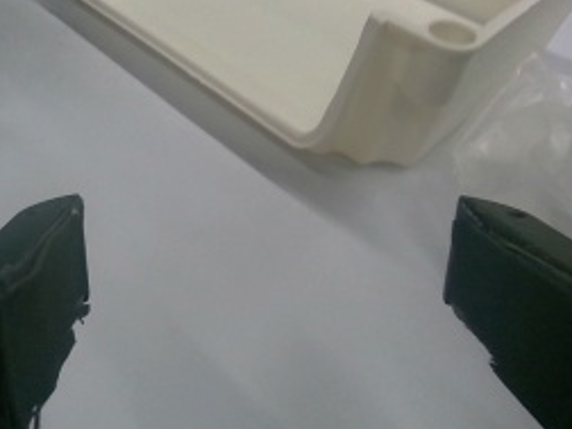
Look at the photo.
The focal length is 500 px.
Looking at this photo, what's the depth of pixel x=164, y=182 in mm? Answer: 224mm
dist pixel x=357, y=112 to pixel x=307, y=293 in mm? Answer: 78mm
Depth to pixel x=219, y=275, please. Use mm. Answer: 199mm
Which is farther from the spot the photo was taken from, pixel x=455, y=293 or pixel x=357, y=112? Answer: pixel x=357, y=112
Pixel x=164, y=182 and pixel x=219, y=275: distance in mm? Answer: 55mm
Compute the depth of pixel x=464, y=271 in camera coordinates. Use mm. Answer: 93mm
